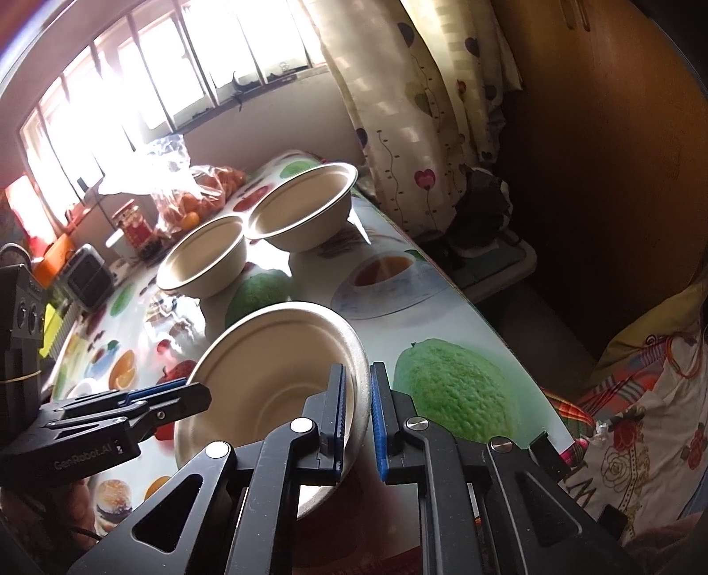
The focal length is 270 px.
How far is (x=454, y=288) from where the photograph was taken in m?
0.203

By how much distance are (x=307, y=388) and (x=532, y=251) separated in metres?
0.731

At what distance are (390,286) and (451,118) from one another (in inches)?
18.43

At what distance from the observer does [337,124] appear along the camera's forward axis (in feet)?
2.132

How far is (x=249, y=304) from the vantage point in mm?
260

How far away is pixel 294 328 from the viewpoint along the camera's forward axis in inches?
6.42

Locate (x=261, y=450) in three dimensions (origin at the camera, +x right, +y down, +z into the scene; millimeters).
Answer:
(-27, 43, 68)

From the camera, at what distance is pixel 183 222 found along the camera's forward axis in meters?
0.460

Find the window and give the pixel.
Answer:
[133, 89]

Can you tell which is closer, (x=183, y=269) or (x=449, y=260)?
(x=183, y=269)

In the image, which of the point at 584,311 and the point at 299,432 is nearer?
the point at 299,432

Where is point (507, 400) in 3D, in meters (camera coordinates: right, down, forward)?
(0.090, 0.058, 0.134)

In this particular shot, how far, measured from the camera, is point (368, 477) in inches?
5.07

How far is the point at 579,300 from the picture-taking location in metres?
0.647

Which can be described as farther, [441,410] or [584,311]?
[584,311]

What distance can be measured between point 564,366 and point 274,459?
0.945 metres

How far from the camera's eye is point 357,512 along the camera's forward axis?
116 mm

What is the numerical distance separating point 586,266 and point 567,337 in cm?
28.0
